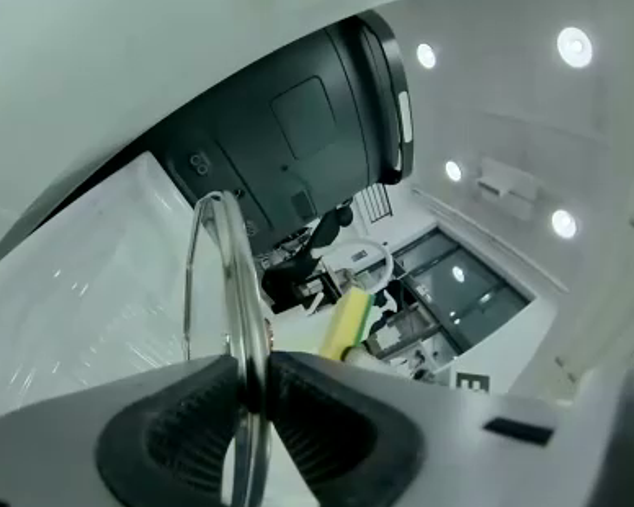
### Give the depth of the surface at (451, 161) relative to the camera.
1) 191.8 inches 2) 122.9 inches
1

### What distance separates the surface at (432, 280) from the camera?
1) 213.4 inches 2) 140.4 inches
1

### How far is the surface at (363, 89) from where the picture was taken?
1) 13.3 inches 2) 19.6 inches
2

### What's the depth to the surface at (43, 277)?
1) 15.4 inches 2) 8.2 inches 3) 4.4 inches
3

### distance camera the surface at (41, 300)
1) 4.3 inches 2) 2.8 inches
1

